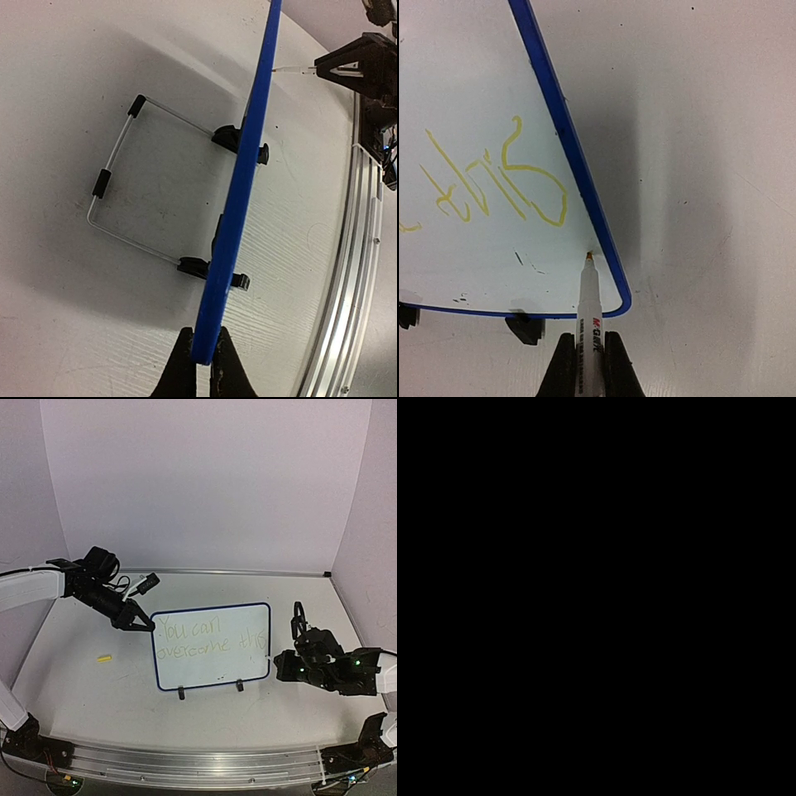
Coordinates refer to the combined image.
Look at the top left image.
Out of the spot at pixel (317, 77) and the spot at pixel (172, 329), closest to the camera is the spot at pixel (172, 329).
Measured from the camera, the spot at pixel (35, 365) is 19 cm away.
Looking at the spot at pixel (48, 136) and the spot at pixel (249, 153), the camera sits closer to the spot at pixel (249, 153).
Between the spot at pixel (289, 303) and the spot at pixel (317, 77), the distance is 42 cm.
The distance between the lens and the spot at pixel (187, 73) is 35 cm.
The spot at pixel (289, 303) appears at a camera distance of 31 cm.
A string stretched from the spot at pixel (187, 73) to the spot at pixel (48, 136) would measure 20 cm.
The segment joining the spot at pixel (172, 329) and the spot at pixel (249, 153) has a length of 22 cm.
